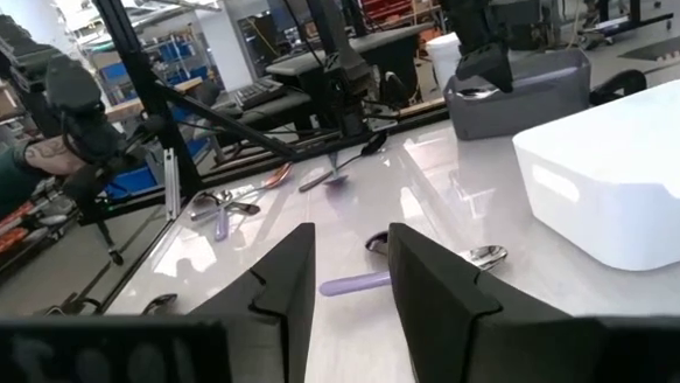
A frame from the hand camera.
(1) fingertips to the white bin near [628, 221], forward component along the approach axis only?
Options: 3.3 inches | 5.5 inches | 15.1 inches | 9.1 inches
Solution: 5.5 inches
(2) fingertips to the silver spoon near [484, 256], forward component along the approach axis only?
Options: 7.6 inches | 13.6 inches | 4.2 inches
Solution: 7.6 inches
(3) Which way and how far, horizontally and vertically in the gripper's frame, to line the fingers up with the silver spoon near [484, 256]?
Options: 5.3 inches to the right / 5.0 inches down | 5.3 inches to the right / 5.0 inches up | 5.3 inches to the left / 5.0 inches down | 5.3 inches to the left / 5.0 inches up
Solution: 5.3 inches to the right / 5.0 inches down
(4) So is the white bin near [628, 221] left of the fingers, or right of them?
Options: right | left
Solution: right
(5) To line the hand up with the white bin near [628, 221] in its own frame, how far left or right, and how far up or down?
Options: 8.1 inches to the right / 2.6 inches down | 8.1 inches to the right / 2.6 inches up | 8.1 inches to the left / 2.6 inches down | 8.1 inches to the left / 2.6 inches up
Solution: 8.1 inches to the right / 2.6 inches down
